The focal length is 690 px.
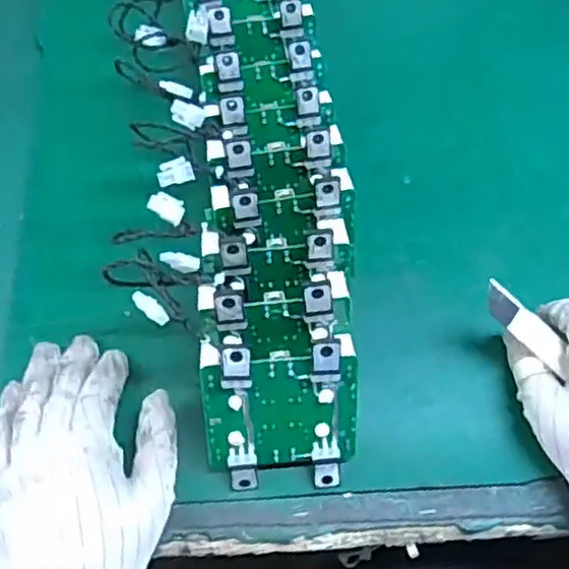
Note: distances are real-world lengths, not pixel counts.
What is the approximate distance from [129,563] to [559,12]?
579mm

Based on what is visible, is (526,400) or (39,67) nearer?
(526,400)

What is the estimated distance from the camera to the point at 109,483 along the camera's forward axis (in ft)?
1.213

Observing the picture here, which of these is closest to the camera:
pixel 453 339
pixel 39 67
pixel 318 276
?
pixel 318 276

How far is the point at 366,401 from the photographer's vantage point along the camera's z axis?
1.415 ft

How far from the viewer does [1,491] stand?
1.230 ft

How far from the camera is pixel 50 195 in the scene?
0.502 metres

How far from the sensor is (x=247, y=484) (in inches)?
15.83

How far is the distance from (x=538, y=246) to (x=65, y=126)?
0.361 m

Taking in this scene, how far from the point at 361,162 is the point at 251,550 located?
287 mm

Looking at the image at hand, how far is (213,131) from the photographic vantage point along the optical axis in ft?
1.424

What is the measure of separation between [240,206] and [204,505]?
0.569 ft

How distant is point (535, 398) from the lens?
1.312ft

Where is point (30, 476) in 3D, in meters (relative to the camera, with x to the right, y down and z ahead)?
(-0.132, 0.100, 0.367)

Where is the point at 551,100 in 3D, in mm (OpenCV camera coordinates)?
(220, -152, 558)

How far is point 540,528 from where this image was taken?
0.406 metres

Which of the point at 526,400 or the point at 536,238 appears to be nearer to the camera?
the point at 526,400

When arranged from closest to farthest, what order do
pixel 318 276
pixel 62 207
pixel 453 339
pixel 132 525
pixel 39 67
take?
pixel 132 525 < pixel 318 276 < pixel 453 339 < pixel 62 207 < pixel 39 67

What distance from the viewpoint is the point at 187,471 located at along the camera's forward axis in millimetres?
406

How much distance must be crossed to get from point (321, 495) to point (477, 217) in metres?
0.227

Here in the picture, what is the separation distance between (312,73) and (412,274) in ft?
0.500

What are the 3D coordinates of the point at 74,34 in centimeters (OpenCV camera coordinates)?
(-17.1, -20.4, 56.5)
